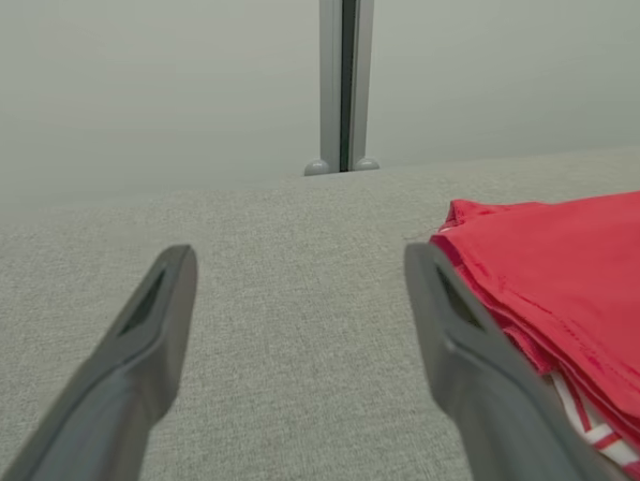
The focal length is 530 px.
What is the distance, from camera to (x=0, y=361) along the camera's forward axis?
0.258 m

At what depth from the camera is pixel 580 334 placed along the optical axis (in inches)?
8.92

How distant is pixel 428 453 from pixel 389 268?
0.124 metres

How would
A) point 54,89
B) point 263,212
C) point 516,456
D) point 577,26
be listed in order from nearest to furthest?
point 516,456 → point 263,212 → point 54,89 → point 577,26

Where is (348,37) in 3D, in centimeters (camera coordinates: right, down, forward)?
(3.9, -28.2, 71.8)

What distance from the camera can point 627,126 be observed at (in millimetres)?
861

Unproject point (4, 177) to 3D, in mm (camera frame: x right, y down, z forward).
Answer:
(-436, -86, 708)

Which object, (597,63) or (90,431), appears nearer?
(90,431)

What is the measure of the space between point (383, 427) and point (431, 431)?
0.020m

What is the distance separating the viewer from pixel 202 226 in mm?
375

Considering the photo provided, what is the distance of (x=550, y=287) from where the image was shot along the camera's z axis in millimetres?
254

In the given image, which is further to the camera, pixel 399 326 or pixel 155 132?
pixel 155 132

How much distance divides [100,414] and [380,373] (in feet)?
0.628

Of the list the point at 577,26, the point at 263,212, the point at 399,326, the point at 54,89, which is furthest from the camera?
the point at 577,26

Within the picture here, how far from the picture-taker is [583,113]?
83.3cm

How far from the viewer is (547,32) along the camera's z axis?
0.751m

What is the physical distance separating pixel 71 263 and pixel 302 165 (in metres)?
0.495

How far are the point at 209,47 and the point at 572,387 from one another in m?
0.607

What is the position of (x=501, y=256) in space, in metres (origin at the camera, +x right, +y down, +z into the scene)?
(0.095, 0.008, 0.280)

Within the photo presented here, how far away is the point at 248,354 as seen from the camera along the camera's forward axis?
10.11 inches

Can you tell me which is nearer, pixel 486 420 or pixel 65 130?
pixel 486 420

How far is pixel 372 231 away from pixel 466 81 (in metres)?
0.503

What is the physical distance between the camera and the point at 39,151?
70.0cm
